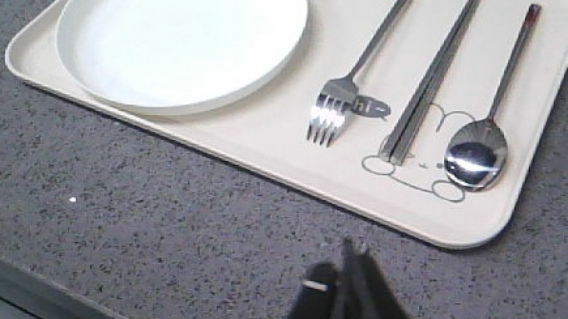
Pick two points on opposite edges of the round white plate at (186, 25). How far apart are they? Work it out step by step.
True size ≈ 18.2 cm
Opposite edges: (57, 49), (306, 7)
Apparent size = √((306 − 57)² + (49 − 7)²) = 253 px
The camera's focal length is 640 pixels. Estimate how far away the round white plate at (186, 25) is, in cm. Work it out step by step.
Distance = focal length × true size / apparent size = 640 × 18.2 / 253 = 46.0 cm
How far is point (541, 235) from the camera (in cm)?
37.2
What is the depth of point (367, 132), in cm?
42.4
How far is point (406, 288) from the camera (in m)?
0.355
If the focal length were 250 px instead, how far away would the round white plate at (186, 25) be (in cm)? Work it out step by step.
Distance = focal length × true size / apparent size = 250 × 18.2 / 253 = 18.0 cm
